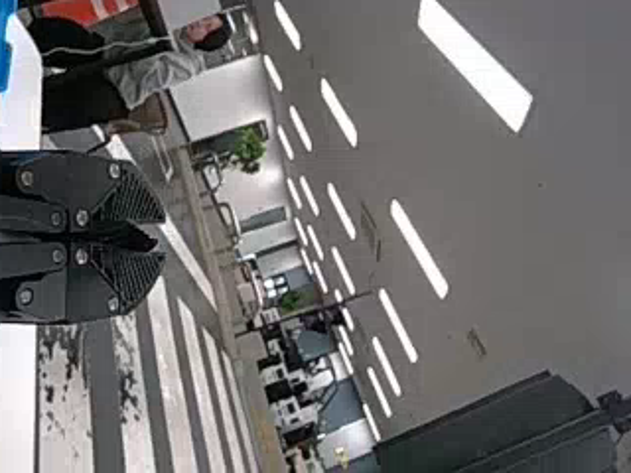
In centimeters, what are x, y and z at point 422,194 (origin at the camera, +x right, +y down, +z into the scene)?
(108.3, -43.0, 437.4)

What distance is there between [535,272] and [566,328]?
402 millimetres

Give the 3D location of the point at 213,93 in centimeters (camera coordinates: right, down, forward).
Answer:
(-173.2, -243.4, 720.0)

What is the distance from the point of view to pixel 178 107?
7092mm

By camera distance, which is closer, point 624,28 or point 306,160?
point 624,28

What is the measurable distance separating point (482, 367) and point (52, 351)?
3800 millimetres

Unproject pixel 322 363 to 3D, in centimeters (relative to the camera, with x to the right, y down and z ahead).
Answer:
(12.2, 241.3, 813.3)

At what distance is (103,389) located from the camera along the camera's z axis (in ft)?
7.33

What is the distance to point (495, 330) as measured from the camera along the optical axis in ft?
12.45

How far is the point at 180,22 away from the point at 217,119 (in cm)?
571.9

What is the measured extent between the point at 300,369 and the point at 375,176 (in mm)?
4313

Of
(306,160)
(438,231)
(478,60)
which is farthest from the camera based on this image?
(306,160)

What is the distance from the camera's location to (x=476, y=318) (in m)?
4.08

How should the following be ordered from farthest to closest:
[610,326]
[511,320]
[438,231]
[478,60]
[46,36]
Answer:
1. [438,231]
2. [511,320]
3. [478,60]
4. [610,326]
5. [46,36]

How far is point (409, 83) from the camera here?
155.78 inches

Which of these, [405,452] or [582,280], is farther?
[582,280]

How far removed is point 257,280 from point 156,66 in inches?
228.46

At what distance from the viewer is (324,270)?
7813 millimetres

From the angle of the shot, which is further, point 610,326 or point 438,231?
point 438,231

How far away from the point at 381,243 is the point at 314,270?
2.03m

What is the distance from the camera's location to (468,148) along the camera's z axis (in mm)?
3353

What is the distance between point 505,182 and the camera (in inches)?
119.06

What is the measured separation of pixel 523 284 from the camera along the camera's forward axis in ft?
10.43
